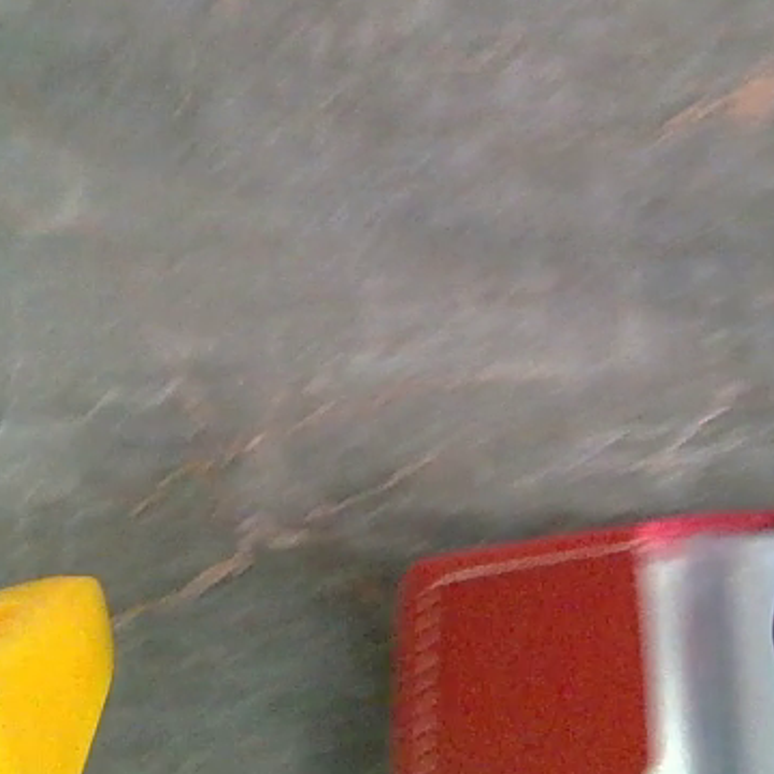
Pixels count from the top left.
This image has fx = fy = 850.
Question: Quick sanity check: is the red bi-fold card holder at <592, 663> closer than 40 millimeters to the end effector tips?
Answer: nope

